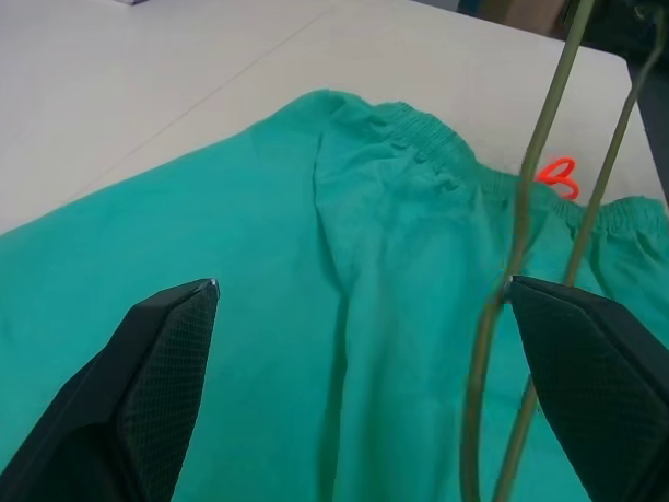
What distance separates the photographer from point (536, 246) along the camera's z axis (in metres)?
0.249

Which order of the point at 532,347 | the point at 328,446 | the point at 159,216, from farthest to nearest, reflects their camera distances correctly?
the point at 159,216 → the point at 328,446 → the point at 532,347

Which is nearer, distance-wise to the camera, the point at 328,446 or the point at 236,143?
the point at 328,446

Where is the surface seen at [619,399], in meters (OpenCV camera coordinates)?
(0.044, 0.023, 0.066)

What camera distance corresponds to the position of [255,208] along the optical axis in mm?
254

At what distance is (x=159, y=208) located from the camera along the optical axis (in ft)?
0.802

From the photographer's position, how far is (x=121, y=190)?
250mm

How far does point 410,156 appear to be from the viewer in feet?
0.990

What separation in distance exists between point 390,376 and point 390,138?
18.2 cm

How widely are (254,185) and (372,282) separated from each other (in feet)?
0.337

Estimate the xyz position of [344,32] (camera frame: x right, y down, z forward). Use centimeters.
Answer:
(1.2, -25.1, 49.2)

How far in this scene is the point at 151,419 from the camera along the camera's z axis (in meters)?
0.065

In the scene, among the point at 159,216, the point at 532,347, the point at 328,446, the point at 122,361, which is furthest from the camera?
the point at 159,216

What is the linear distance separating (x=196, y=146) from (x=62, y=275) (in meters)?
0.133

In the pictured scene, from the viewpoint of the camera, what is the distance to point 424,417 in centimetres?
17.8

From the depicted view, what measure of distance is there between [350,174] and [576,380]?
217 mm

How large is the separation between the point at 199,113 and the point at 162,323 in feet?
0.963

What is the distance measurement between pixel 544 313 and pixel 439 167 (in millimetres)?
226

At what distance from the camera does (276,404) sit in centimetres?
17.5

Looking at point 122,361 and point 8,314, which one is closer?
point 122,361

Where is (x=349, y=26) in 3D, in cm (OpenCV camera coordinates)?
(1.7, -26.4, 50.5)

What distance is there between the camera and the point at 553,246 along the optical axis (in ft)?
0.819
